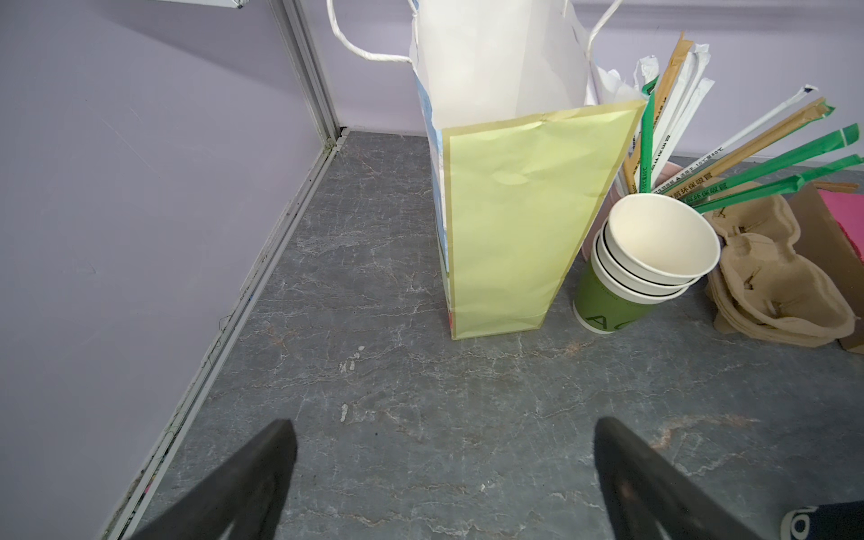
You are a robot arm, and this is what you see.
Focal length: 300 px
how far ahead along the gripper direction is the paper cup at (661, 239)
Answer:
8.5 inches
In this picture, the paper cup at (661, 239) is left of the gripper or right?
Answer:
right
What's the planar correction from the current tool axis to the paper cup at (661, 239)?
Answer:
right 8.9 inches / down 1.0 inches
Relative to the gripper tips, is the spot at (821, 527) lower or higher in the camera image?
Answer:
lower
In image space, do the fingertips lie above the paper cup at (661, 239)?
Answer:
no
